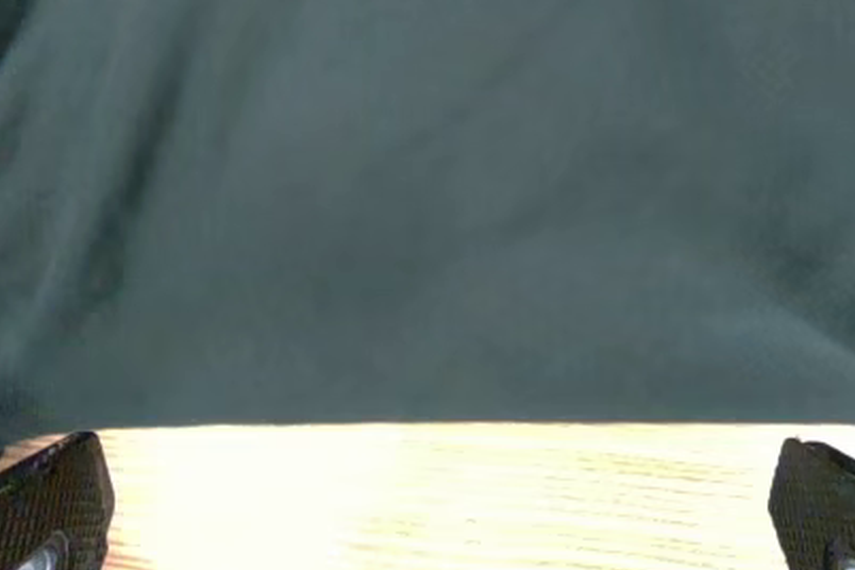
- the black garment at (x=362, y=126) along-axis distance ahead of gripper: 0.165 meters.
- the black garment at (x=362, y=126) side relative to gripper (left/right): Left.
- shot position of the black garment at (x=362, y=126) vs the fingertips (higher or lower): Higher.
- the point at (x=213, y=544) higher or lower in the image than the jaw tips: Lower.
